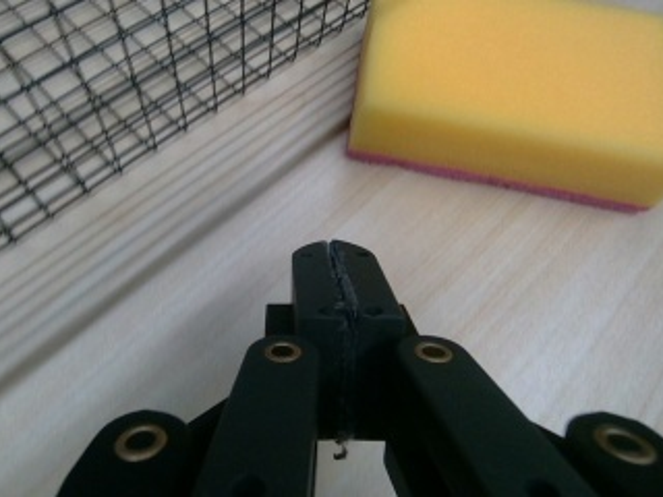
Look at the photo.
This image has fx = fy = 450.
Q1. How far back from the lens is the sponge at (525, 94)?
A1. 5.9 inches

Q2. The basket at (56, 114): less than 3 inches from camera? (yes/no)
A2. no

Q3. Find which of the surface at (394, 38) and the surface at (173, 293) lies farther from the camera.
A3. the surface at (394, 38)

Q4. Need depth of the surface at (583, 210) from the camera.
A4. 6.7 inches

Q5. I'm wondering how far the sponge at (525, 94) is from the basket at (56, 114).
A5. 6.3 inches

